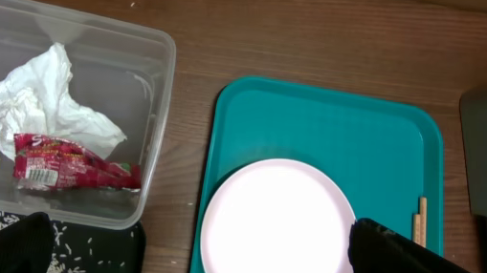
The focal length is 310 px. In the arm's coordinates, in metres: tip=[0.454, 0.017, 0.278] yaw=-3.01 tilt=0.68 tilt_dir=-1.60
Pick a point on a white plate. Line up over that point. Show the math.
White plate: pixel (279, 216)
Where the gripper would land: (171, 197)
Error right in the image ≈ 0.130 m
Error up in the image ≈ -0.020 m
Image right, in the arm's axes = (cos(yaw), sin(yaw)) = (cos(-3.01), sin(-3.01)) = (-0.991, -0.131)
Image up, in the arm's axes = (-sin(yaw), cos(yaw)) = (0.131, -0.991)
Move = error right · image right + error up · image up = 0.130 · (-0.991, -0.131) + (-0.020) · (0.131, -0.991) = (-0.131, 0.003) m
Goal = tip + move = (0.454, 0.017) + (-0.131, 0.003) = (0.323, 0.020) m
Length of the move = √((-0.131)² + 0.003²) = 0.131 m
Lined up to begin with (within 0.02 m)? 0.131 ≥ 0.02, so no
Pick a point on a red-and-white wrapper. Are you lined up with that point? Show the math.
Red-and-white wrapper: pixel (55, 165)
Where the gripper would land: (171, 197)
Error right in the image ≈ -0.124 m
Error up in the image ≈ 0.034 m
Image right, in the arm's axes = (cos(yaw), sin(yaw)) = (cos(-3.01), sin(-3.01)) = (-0.991, -0.131)
Image up, in the arm's axes = (-sin(yaw), cos(yaw)) = (0.131, -0.991)
Move = error right · image right + error up · image up = -0.124 · (-0.991, -0.131) + 0.034 · (0.131, -0.991) = (0.127, -0.017) m
Goal = tip + move = (0.454, 0.017) + (0.127, -0.017) = (0.581, 0.000) m
Length of the move = √(0.127² + (-0.017)²) = 0.128 m
Lined up (within 0.02 m)? 0.128 ≥ 0.02, so no
